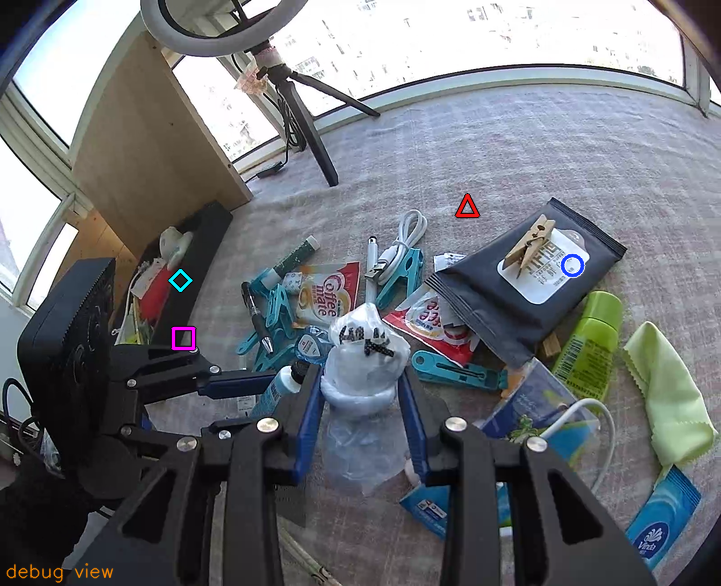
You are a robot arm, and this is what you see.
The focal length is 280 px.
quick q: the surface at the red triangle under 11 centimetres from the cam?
No
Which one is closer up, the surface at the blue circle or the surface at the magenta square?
The surface at the blue circle
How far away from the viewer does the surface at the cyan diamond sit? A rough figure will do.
34 centimetres
